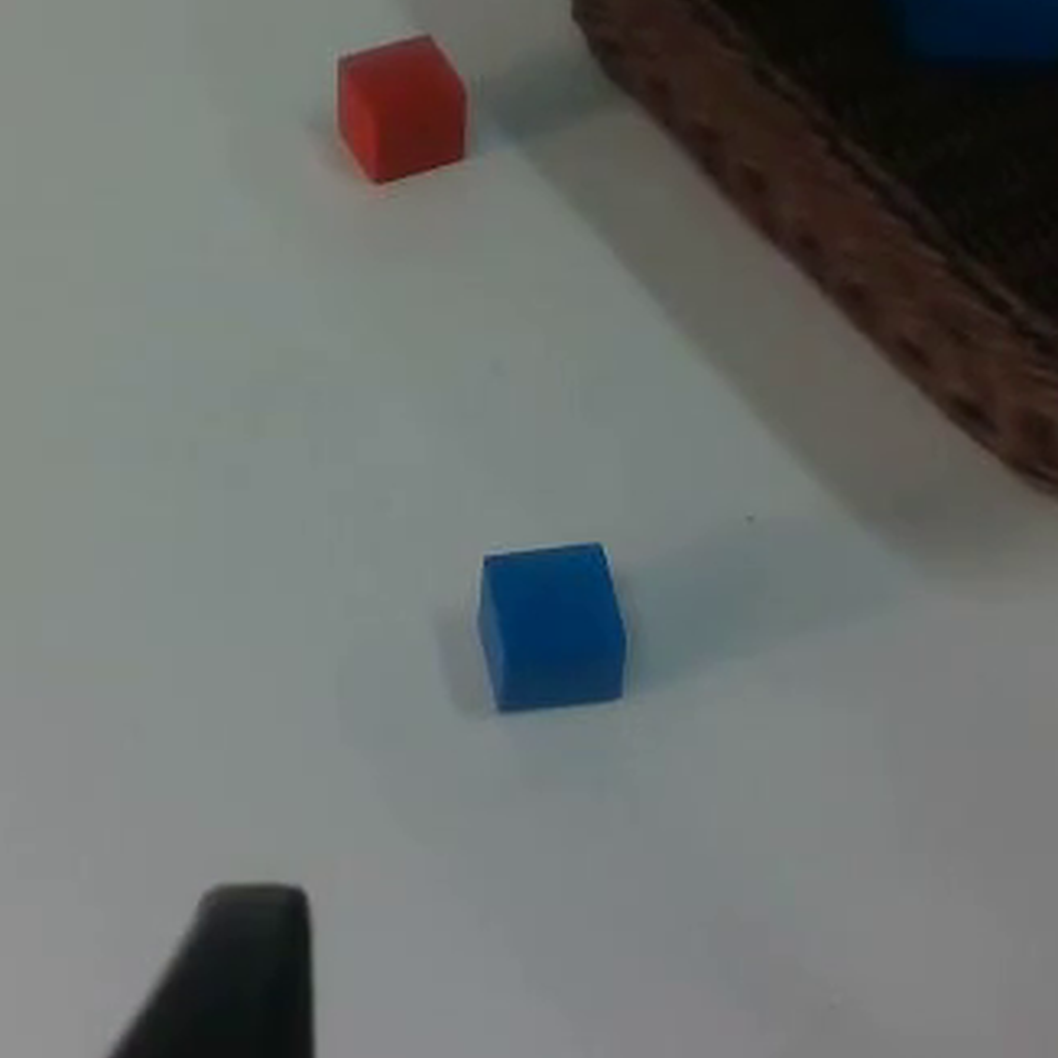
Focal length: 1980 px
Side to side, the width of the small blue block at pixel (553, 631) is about 1.3 inches.
